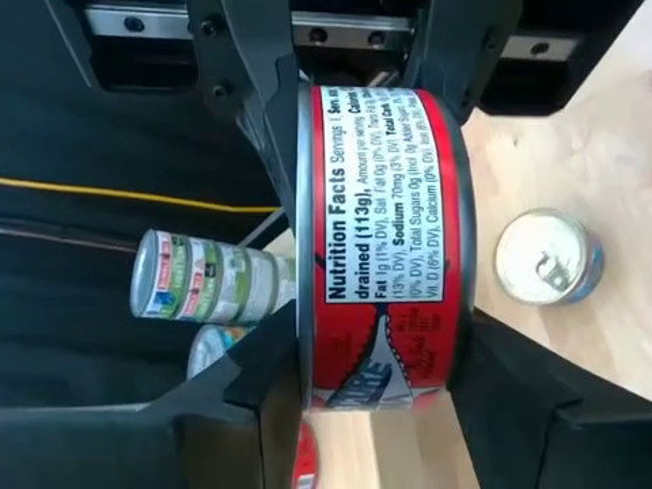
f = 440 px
Operator: How much distance separates the camera from the spot at pixel <614, 177>?
Robot: Close to 37.9 centimetres.
Operator: please estimate depth for the spot at pixel <576, 275>
Robot: It's 35.3 centimetres away.
Operator: What distance separates the spot at pixel <178, 56> from the camera?
Robot: 16.9 centimetres.
